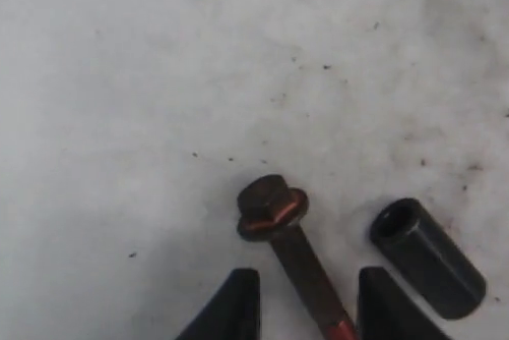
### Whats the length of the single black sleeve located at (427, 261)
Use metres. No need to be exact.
Around 0.04 metres.

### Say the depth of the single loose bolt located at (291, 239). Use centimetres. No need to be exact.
Around 13 centimetres.

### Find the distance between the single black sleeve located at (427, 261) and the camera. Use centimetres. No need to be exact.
Around 13 centimetres.

